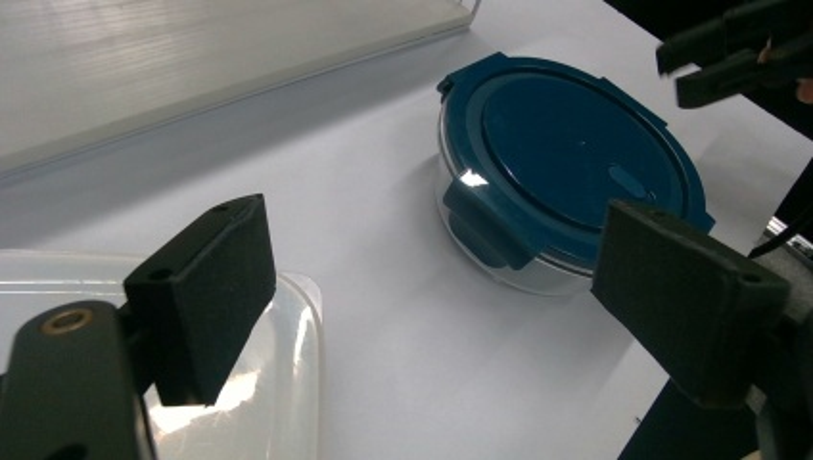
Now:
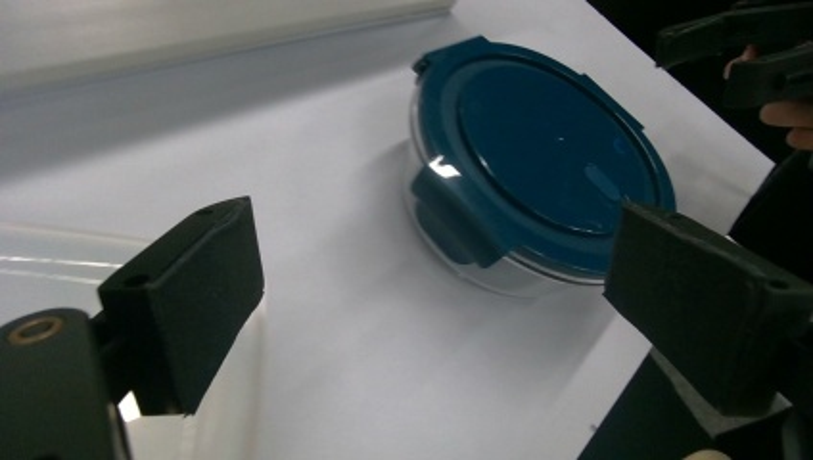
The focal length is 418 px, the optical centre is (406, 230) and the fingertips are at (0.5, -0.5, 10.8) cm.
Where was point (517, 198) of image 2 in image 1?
[543, 202]
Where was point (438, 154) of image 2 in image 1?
[466, 167]
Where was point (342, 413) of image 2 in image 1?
[394, 412]
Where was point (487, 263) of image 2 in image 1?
[519, 265]
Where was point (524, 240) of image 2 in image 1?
[553, 241]
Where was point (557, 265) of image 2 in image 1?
[586, 263]
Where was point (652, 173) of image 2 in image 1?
[679, 169]
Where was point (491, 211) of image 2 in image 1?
[519, 216]
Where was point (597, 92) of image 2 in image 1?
[616, 94]
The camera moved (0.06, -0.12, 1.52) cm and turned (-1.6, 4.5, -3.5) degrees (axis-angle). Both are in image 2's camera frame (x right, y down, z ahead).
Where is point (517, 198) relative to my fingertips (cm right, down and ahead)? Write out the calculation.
Match in image 1: (543, 202)
Lens distortion: small
Corrected for the turn = (543, 202) rotated by (1.6, -4.5, 3.5) degrees = (509, 198)
Disparity in x = 509 - 517 = -8 px, too small to triangulate
Depth by eye ≈ 17.6 cm
Right of the camera = (x - centre x) * depth / focal length = (517 - 406) * 17.6 / 418 = 4.7 cm
Down from the camera = (y - centre y) * depth / focal length = (198 - 230) * 17.6 / 418 = -1.3 cm
Offset = (right, down, depth) - fingertips = (4.7, -1.3, 17.6) - (0.5, -0.5, 10.8) = (4.2, -0.8, 6.8) cm
Between the fingers? no
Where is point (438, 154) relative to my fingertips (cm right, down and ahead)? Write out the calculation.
Match in image 1: (466, 167)
Lens distortion: small
Corrected for the turn = (466, 167) rotated by (1.6, -4.5, 3.5) degrees = (437, 158)
Disparity in y = 158 - 154 = 4 px, too small to triangulate
Depth by eye ≈ 17.7 cm
Right of the camera = (x - centre x) * depth / focal length = (438 - 406) * 17.7 / 418 = 1.4 cm
Down from the camera = (y - centre y) * depth / focal length = (154 - 230) * 17.7 / 418 = -3.2 cm
Offset = (right, down, depth) - fingertips = (1.4, -3.2, 17.7) - (0.5, -0.5, 10.8) = (0.9, -2.7, 6.9) cm
Between the fingers? no
